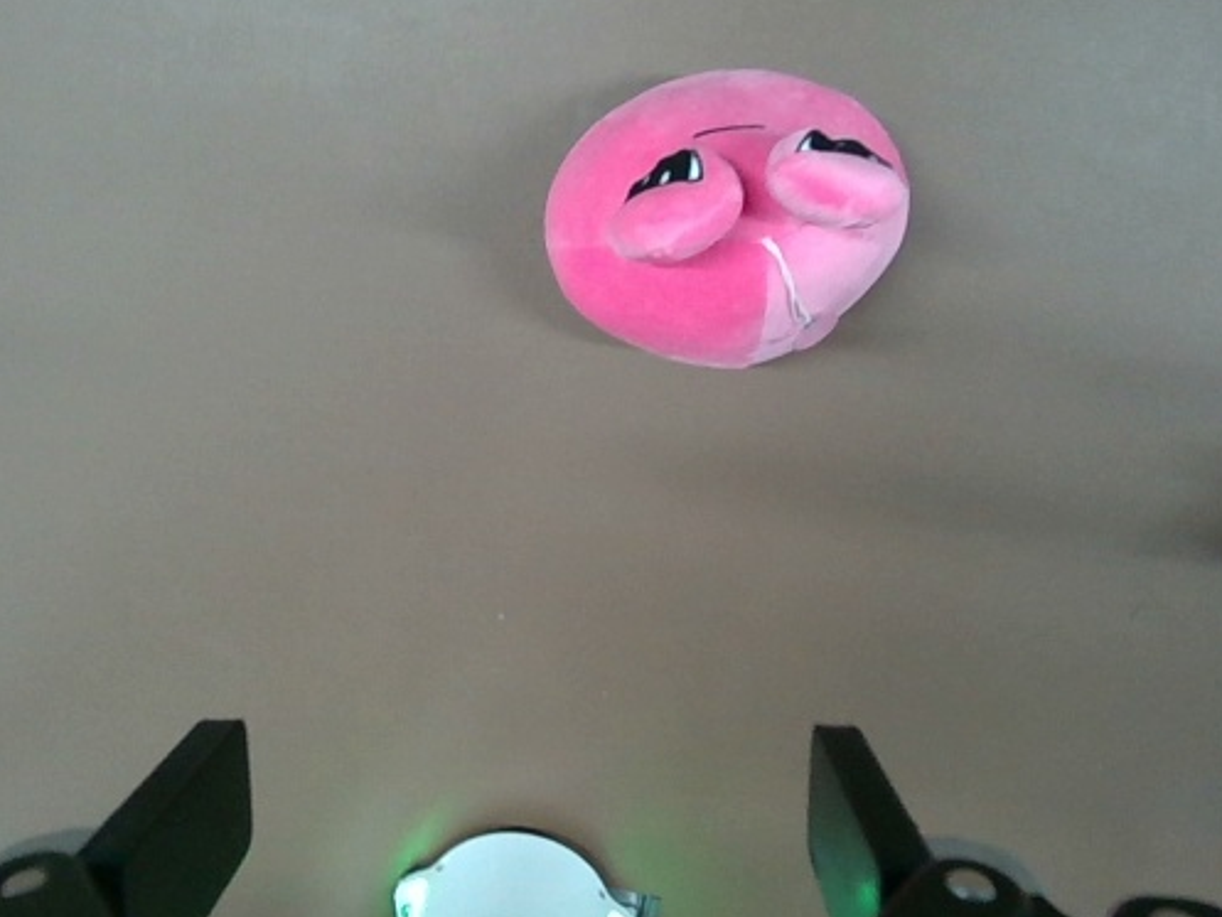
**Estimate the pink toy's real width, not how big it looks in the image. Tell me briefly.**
Roughly 17 cm.

